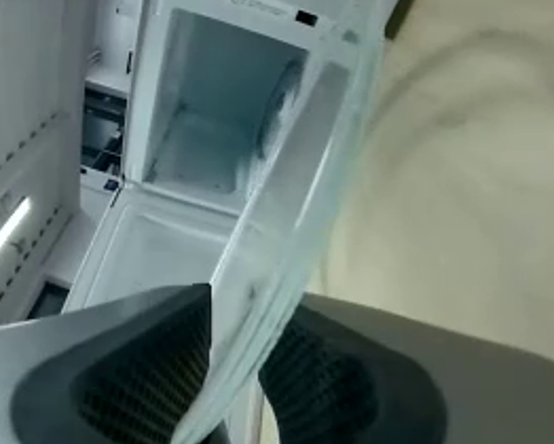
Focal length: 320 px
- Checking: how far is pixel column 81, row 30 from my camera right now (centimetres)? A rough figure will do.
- 277 centimetres
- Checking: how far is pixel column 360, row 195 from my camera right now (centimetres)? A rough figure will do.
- 30 centimetres
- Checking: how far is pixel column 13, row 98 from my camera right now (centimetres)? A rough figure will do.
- 236 centimetres
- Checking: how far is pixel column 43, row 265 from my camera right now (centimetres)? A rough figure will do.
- 387 centimetres
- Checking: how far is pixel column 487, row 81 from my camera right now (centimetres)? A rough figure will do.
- 17 centimetres
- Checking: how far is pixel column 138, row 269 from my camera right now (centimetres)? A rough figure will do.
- 42 centimetres
